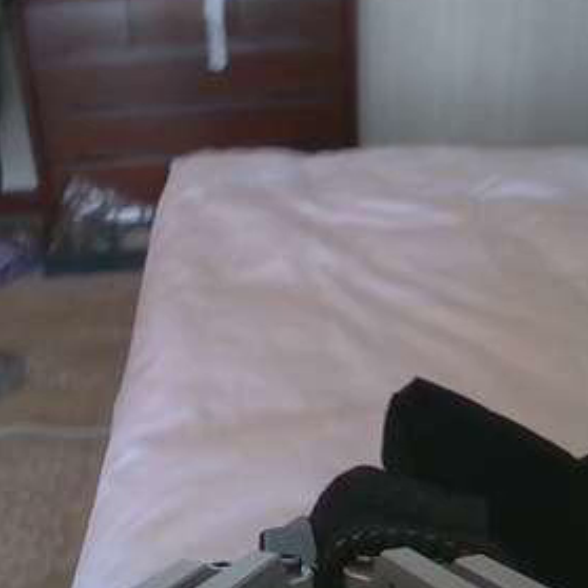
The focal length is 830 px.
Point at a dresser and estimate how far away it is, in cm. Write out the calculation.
Location: (123, 95)
Edges: (27, 111), (354, 57)
Span in the image = √((354 - 27)² + (111 - 57)²) = 331 px
Real span ≈ 114.2 cm
Distance = focal length × real span / span in the image = 830 × 114.2 / 331 = 286.4 cm
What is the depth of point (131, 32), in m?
2.766
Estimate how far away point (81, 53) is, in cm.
279.2
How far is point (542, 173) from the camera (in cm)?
136.9
